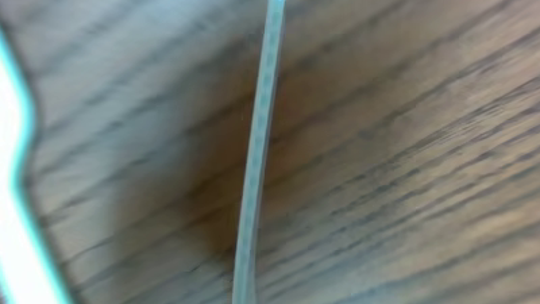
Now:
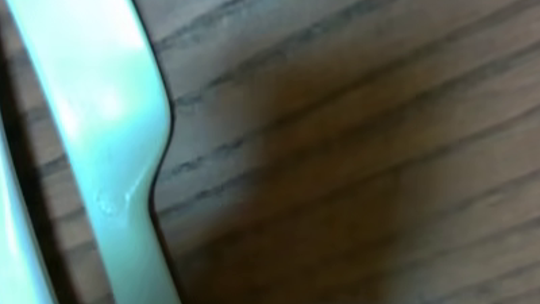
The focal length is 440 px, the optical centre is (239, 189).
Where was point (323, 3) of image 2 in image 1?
[101, 1]
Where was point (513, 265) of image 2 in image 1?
[304, 198]
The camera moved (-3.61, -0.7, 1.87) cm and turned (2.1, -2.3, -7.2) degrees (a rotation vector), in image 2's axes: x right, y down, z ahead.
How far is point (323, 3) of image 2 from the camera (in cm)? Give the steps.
Same point in image 1: (101, 1)
Lens distortion: small
With the camera's turn undone = (101, 1) rotated by (-2.1, 2.3, 7.2) degrees = (145, 7)
Shift in x = 145 - 323 = -178 px
Pixels from centre = 145 - 239 = -94 px
Depth = (focal length · move right - pixels from centre · move ahead) / shift = (440 · (-3.61) - (-94) · 1.87) / (-178) = (-1588.4 - (-175.78)) / (-178) = -1412.62 / (-178) = 7.9 cm
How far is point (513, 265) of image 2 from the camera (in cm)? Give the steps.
Same point in image 1: (304, 198)
Lens distortion: small
With the camera's turn undone = (304, 198) rotated by (-2.1, 2.3, 7.2) degrees = (320, 223)
Shift in x = 320 - 513 = -193 px
Pixels from centre = 320 - 239 = 81 px
Depth = (focal length · move right - pixels from centre · move ahead) / shift = (440 · (-3.61) - 81 · 1.87) / (-193) = (-1588.4 - 151.47) / (-193) = -1739.87 / (-193) = 9.0 cm
